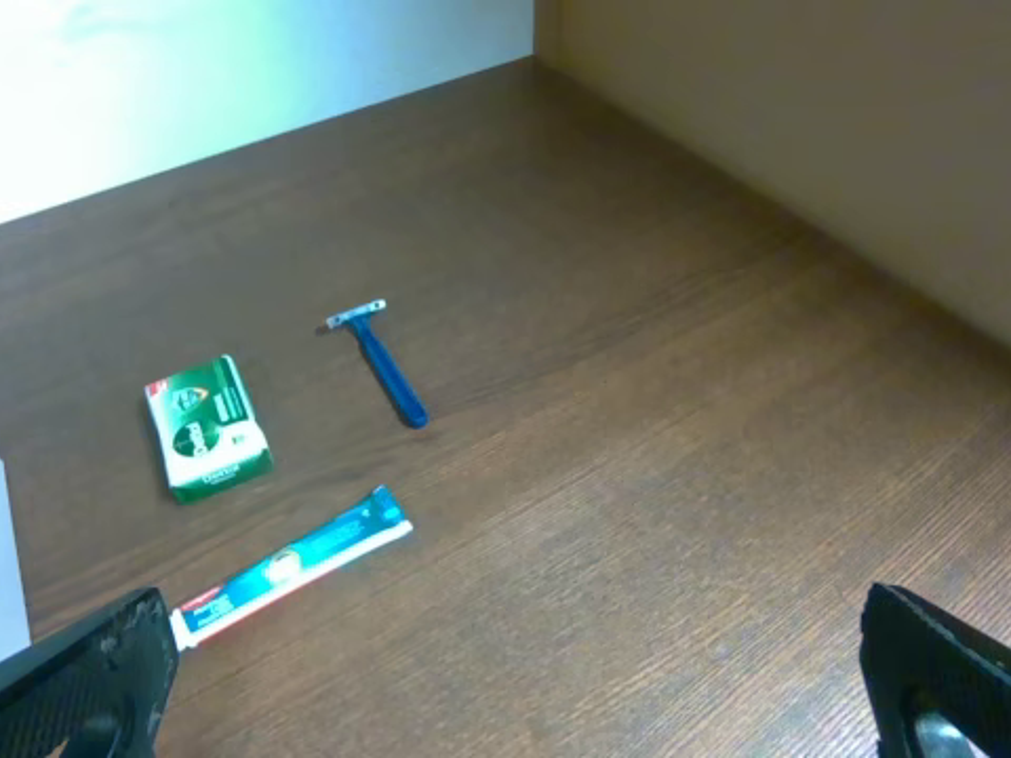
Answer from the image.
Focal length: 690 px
The toothpaste tube at (371, 525) is at a depth of 0.384 meters.
Between the green packet at (213, 443) and the blue razor at (352, 316), the one closer to the camera is the green packet.
A gripper closing on the green packet at (213, 443) needs an opening of about 0.056 meters.
